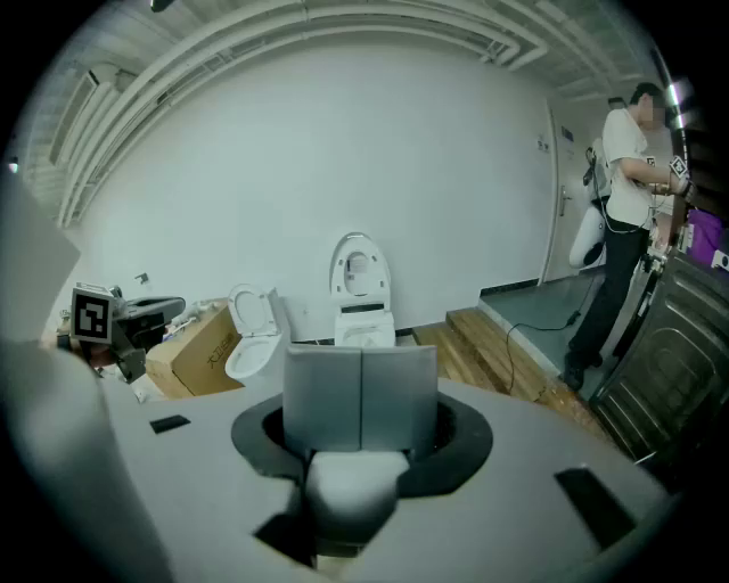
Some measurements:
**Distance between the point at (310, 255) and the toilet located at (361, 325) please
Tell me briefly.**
Roughly 0.64 meters in a straight line.

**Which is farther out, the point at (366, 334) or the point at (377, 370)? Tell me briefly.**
the point at (366, 334)

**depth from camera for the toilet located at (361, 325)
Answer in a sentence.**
It's roughly 1.19 meters from the lens.

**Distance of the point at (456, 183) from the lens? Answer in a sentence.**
The depth is 1.09 meters.

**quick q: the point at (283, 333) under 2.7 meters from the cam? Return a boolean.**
True

